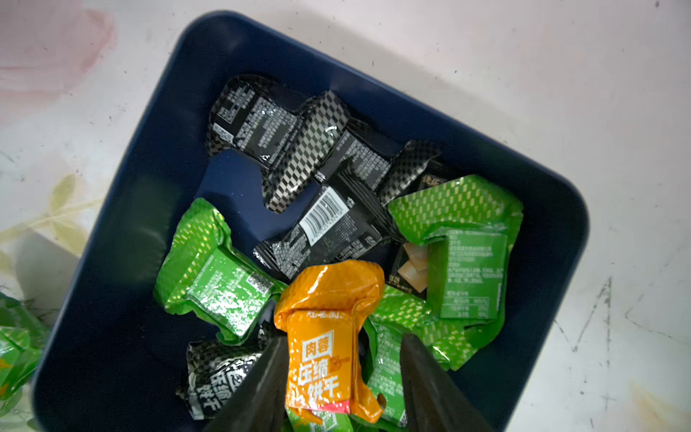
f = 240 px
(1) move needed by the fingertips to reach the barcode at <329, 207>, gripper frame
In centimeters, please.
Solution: left 0.7cm, up 3.7cm and forward 4.4cm
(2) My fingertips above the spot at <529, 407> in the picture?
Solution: yes
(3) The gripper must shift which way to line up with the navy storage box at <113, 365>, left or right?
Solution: left
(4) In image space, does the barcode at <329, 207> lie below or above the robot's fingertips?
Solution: above
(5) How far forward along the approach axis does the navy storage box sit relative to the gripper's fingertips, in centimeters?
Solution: 2.0cm
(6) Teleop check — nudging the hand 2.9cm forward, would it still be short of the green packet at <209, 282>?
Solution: yes
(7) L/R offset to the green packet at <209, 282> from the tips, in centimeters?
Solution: left 7.6cm
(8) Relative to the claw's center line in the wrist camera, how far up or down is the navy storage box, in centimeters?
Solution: down 4.2cm
